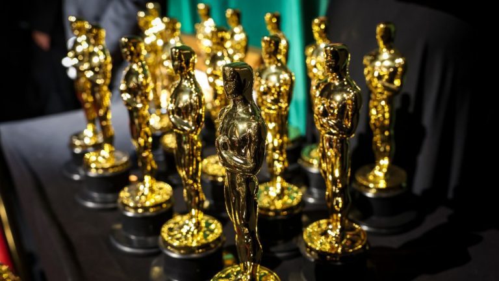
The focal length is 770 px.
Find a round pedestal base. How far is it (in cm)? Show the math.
Position in the image: (384, 209)
Opposite edges: (352, 203), (421, 216)
Size in pixels = sqrt((421 - 352)^2 + (216 - 203)^2) = 70 px
True size: about 11.6 cm
Depth = focal length * true size / size in pixels = 770 * 11.6 / 70 = 127.6 cm
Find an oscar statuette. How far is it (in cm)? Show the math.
Position in the image: (334, 170)
Opposite edges: (329, 278), (338, 43)
Size in pixels = sqrt((338 - 329)^2 + (278 - 43)^2) = 235 px
True size: about 33.6 cm
Depth = focal length * true size / size in pixels = 770 * 33.6 / 235 = 110.1 cm
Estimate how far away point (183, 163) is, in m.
1.165
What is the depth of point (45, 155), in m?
1.684
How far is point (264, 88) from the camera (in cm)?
119.9
